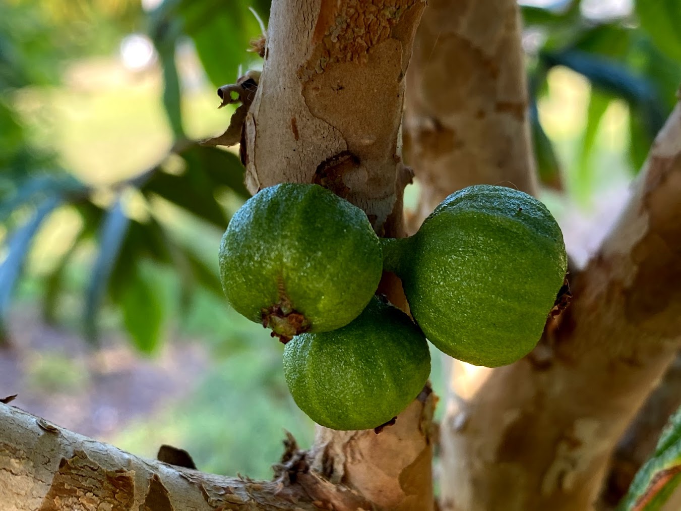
### I'm curious how wide the green fruit at x=483, y=273 is. Tell me briefly.
Looks like 3.1 centimeters.

### Work out how long the fruit cluster is. Tell me briefly.
5.9 centimeters, roughly.

